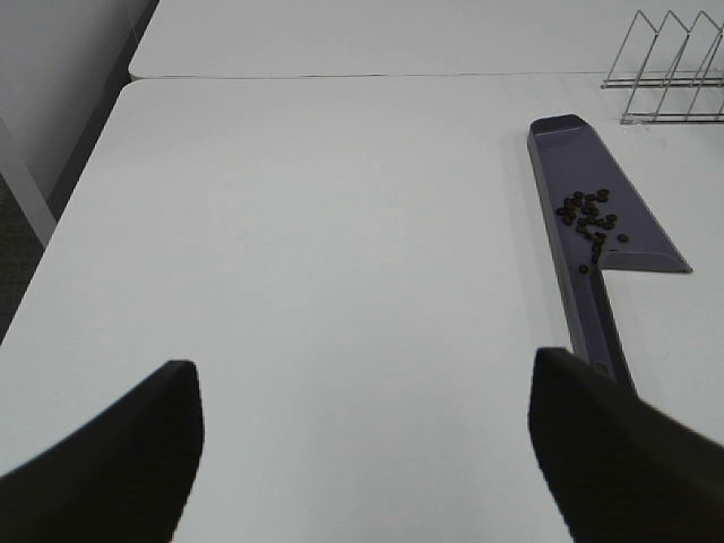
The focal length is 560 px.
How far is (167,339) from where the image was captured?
0.410 meters

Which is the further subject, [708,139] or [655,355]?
[708,139]

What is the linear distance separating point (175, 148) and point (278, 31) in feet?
0.803

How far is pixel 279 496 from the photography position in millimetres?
338

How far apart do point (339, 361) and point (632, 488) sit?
1.066 feet

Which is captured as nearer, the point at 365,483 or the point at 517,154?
the point at 365,483

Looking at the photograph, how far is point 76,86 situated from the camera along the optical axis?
25.47 inches

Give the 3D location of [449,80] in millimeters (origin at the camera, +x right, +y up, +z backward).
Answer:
(102, 188, -635)

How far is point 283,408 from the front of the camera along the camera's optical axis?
37.5cm

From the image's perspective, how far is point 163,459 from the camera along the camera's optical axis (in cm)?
9.9

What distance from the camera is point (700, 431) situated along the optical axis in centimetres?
36.5

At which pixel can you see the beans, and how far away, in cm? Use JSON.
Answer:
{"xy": [588, 218], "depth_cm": 47.8}

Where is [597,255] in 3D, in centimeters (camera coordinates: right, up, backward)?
(19.0, -0.7, -44.9)

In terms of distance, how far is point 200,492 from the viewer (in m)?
0.339

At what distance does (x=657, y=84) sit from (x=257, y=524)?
601 mm

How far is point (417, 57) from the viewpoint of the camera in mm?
669

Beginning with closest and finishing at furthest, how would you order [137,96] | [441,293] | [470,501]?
[470,501], [441,293], [137,96]

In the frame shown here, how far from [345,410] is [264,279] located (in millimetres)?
129
